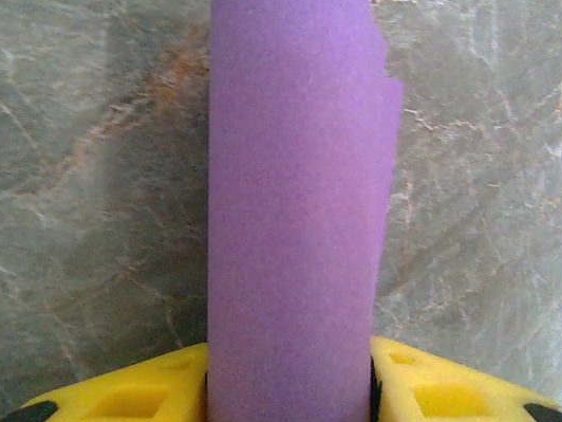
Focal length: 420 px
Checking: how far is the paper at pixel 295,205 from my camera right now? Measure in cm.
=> Depth: 6.2 centimeters.
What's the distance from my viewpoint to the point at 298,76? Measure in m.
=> Depth: 0.060 meters.
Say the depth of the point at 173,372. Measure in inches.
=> 3.0 inches from the camera.
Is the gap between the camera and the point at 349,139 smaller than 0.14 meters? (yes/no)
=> Yes
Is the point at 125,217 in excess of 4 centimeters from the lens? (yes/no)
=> Yes
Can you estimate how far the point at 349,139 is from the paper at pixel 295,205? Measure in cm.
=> Approximately 1.3 centimeters.
